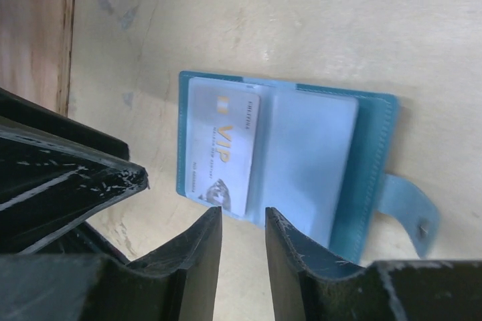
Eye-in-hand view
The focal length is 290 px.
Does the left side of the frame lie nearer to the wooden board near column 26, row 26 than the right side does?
yes
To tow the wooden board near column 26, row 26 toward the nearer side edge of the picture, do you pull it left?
yes
